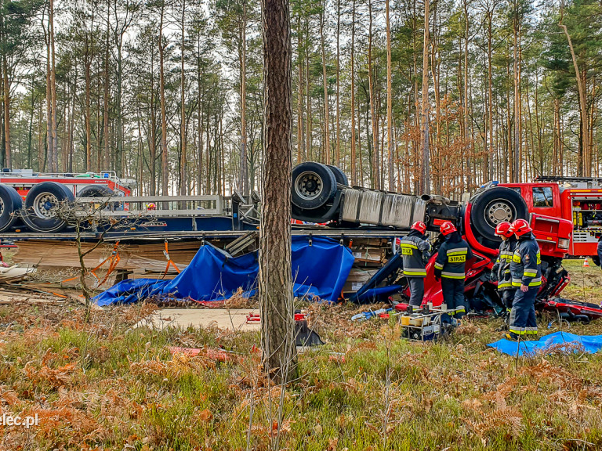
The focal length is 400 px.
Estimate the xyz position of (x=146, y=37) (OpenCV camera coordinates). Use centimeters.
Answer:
(-809, -982, 2102)

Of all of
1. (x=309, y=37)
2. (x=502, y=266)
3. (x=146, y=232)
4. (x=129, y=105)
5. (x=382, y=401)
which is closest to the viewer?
(x=382, y=401)

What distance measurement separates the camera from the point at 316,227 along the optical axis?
8.11 metres

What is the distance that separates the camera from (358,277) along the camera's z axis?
7.58 metres

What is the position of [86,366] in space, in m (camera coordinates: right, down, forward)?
(-1.88, 1.23, 3.53)

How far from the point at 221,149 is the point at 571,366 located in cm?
3286

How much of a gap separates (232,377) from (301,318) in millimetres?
1532

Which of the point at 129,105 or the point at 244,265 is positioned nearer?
the point at 244,265

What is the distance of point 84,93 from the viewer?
2361cm

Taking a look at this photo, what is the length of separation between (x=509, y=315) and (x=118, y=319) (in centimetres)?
528

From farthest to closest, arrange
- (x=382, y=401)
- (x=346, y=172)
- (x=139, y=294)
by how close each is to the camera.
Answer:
(x=346, y=172)
(x=139, y=294)
(x=382, y=401)

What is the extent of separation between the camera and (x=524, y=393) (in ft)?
10.1

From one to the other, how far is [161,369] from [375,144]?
68.6 ft

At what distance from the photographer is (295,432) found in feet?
7.92

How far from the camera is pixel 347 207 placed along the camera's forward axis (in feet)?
27.0

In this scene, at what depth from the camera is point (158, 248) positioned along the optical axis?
8341mm

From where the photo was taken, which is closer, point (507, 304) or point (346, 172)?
point (507, 304)

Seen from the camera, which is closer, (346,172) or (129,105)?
(129,105)

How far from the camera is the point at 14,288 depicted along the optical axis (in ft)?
25.2

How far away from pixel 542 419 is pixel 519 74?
20935 mm

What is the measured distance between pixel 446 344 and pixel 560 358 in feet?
3.71

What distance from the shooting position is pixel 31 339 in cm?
401

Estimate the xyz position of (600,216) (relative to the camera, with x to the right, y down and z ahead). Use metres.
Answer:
(8.61, -0.26, 11.36)
